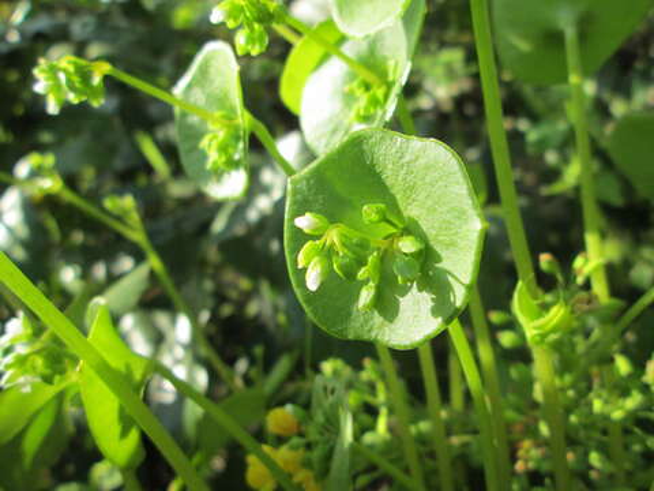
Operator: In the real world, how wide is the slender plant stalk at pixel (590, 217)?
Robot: 0.003 m
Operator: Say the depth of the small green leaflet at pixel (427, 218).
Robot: 0.165 m
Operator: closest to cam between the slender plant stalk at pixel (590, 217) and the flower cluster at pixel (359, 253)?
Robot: The flower cluster
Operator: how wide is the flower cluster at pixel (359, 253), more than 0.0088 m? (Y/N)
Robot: Y
